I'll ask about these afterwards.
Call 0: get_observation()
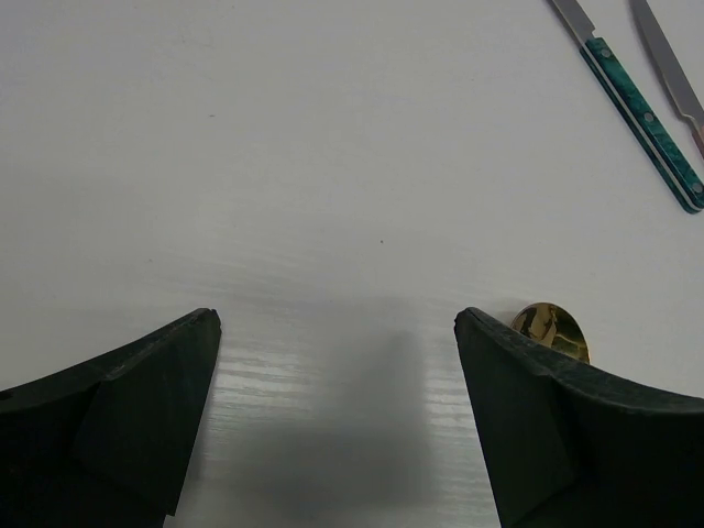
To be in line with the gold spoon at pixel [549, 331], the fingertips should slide 3.0 inches to the right.
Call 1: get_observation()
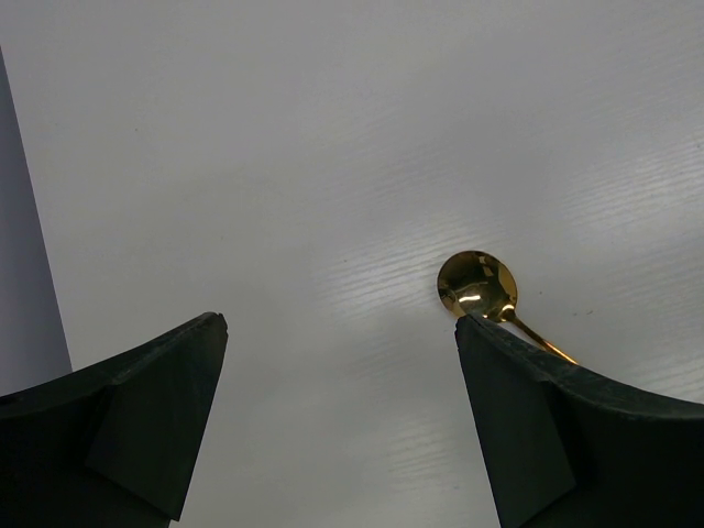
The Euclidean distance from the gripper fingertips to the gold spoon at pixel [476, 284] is 4.2 inches.
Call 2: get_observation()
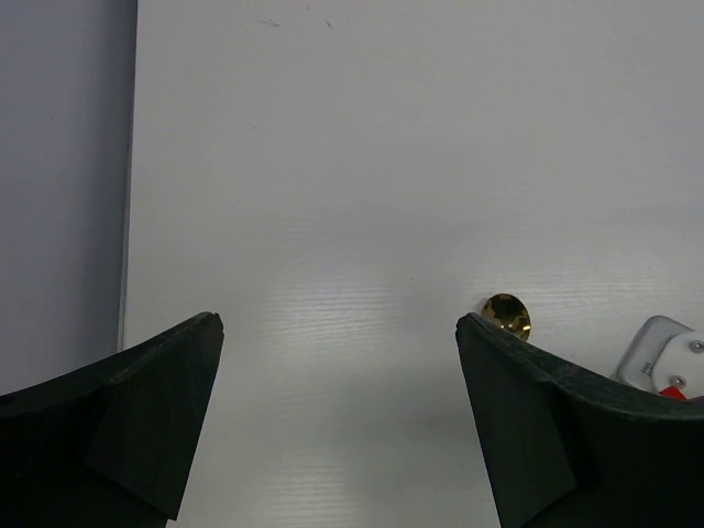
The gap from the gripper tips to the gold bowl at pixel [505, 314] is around 8.5 inches.
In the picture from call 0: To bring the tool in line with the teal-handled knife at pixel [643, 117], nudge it right.
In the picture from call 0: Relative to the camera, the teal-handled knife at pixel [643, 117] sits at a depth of 9.2 inches.
